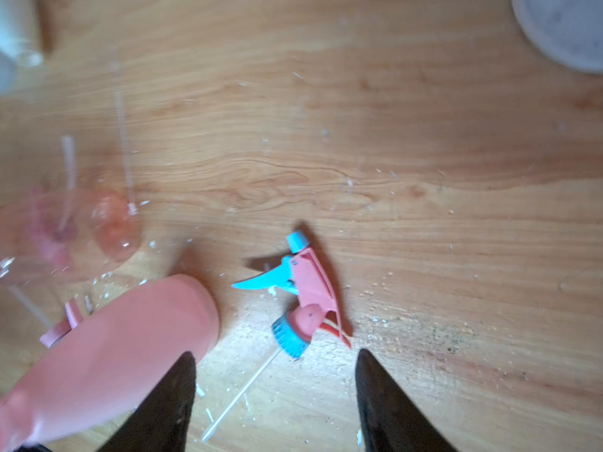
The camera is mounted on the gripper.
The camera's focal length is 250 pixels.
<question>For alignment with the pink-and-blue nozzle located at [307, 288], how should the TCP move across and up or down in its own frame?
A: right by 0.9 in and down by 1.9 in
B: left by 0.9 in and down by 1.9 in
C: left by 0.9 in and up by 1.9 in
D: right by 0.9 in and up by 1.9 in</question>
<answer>A</answer>
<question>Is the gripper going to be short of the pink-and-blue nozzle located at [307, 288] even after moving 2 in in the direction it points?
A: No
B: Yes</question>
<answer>B</answer>
